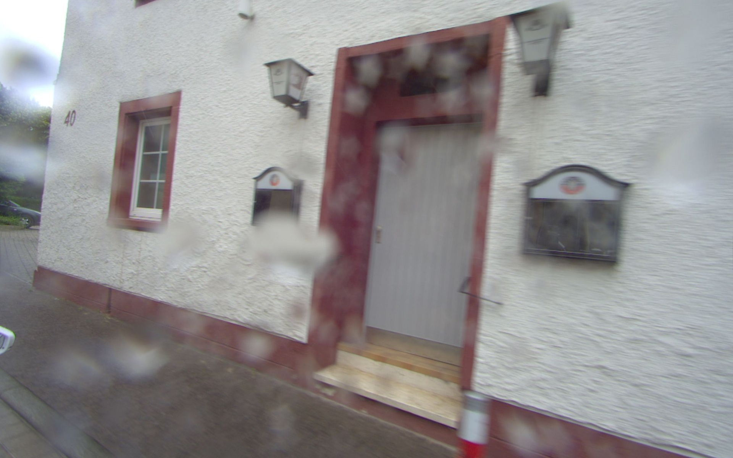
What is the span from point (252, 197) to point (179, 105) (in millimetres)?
1661

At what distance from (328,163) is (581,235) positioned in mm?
1972

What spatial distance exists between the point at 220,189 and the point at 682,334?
385 centimetres

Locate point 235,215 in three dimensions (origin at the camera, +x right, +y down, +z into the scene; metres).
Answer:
(-1.34, -0.23, 3.81)

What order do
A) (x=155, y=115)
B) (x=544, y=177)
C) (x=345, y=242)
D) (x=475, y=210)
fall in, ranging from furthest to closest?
(x=155, y=115) → (x=345, y=242) → (x=475, y=210) → (x=544, y=177)

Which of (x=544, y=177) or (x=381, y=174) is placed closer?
(x=544, y=177)

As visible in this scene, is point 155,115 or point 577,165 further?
point 155,115

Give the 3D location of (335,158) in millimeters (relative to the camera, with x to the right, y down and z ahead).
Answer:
(-273, -653, 3191)

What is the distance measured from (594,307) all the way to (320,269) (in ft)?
6.61

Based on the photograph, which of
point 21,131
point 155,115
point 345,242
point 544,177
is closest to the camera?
point 544,177

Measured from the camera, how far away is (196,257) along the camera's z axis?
4.04m

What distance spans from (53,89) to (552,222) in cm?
747

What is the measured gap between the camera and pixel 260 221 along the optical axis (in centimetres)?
357

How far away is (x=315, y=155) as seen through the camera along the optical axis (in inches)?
130

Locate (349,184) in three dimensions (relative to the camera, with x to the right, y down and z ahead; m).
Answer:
(-0.16, -0.47, 3.36)

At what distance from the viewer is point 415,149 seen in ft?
11.3

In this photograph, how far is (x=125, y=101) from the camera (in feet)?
16.3

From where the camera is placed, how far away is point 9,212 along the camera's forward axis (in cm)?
1702

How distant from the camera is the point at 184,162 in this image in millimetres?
4254

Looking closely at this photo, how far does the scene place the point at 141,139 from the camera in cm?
511

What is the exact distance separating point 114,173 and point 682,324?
6.03m

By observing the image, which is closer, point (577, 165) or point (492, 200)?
point (577, 165)

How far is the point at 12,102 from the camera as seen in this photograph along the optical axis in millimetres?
26890
